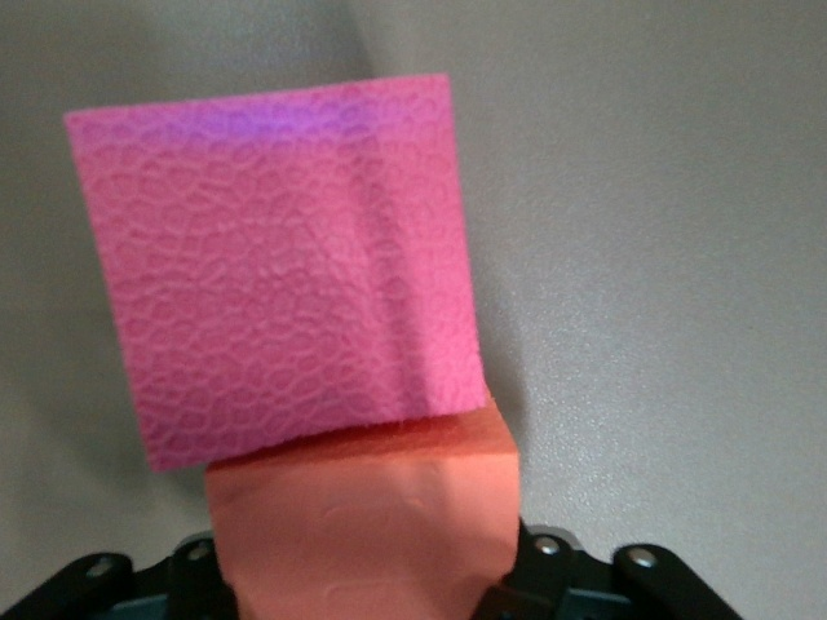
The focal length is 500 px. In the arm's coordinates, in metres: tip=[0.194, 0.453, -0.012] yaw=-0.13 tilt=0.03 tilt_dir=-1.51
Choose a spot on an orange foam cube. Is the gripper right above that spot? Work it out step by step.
Orange foam cube: pixel (363, 518)
Going straight down, the gripper lands at: (383, 493)
Offset right in the image ≈ 0.000 m
Offset up in the image ≈ 0.029 m, ignoring height (the point only appears below the landing spot because of the viewpoint)
Image right, in the arm's axes = (cos(yaw), sin(yaw)) = (cos(-0.13), sin(-0.13)) = (0.992, -0.130)
Image up, in the arm's axes = (-sin(yaw), cos(yaw)) = (0.130, 0.992)
Move = offset right · image right + offset up · image up = 0.000 · (0.992, -0.130) + 0.029 · (0.130, 0.992) = (0.004, 0.029) m
Goal = tip + move = (0.194, 0.453) + (0.004, 0.029) = (0.198, 0.482) m
Length of the move = √(0.004² + 0.029²) = 0.029 m
Lined up (within 0.02 m)? 0.029 ≥ 0.02, so no
